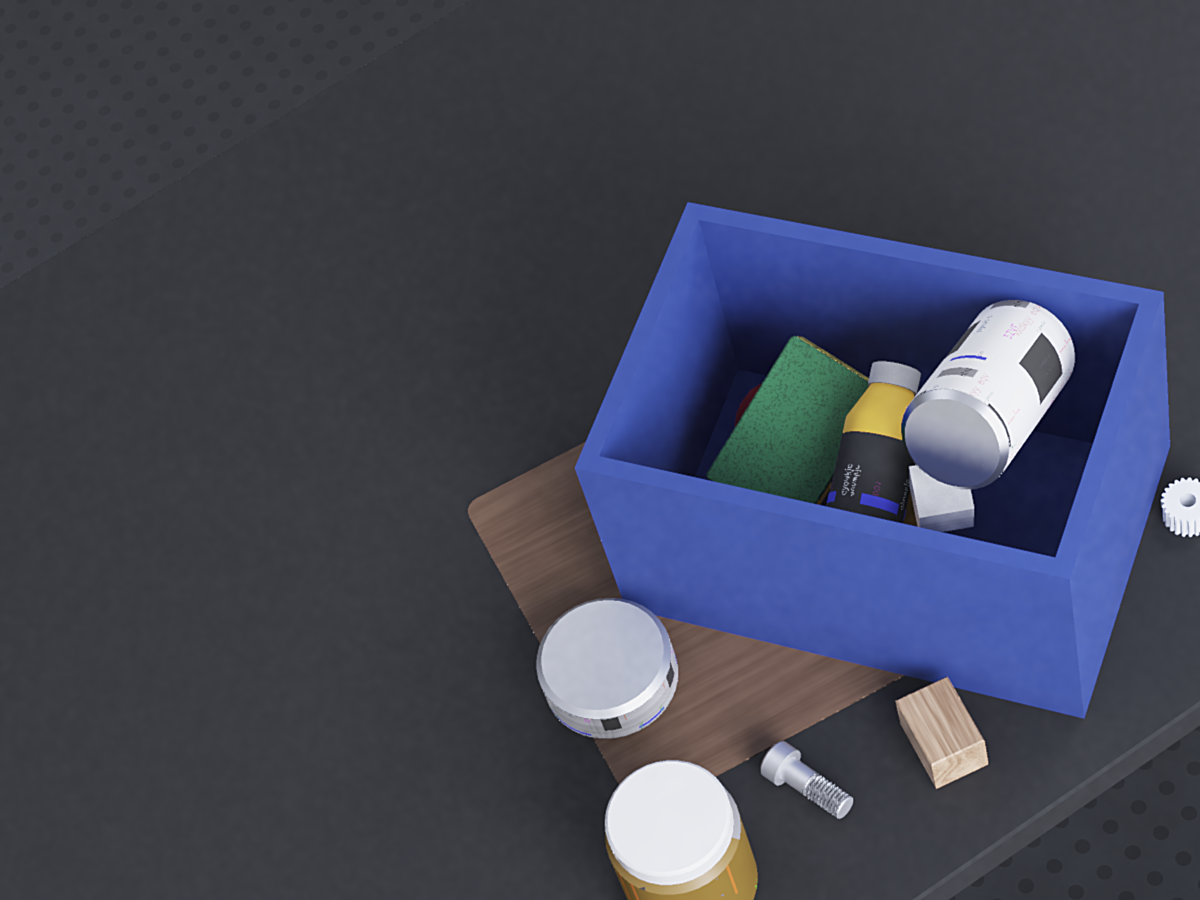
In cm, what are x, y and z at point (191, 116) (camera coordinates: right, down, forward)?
(-45.4, -37.1, 324.9)

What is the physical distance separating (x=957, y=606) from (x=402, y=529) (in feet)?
1.350

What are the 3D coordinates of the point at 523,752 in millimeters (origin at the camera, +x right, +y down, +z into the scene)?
(-48, 189, 1824)

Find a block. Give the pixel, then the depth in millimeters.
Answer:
(939, 504), 1712 millimeters

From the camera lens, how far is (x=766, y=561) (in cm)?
173.8

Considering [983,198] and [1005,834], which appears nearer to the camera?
[1005,834]

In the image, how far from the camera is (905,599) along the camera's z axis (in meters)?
1.715

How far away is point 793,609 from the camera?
1779 millimetres

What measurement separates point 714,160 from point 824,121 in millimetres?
82

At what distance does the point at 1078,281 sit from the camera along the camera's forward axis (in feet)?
5.670

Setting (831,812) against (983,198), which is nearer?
(831,812)

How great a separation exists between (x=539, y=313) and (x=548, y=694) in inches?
12.44

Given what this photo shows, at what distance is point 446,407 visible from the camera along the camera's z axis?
77.80 inches

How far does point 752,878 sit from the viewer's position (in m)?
1.725

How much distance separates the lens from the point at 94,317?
2075 millimetres

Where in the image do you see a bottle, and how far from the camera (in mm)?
(876, 447), 1741 mm

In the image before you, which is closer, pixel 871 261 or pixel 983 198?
pixel 871 261

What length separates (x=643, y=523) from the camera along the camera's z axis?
1.753 m

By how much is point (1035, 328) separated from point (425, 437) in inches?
17.76
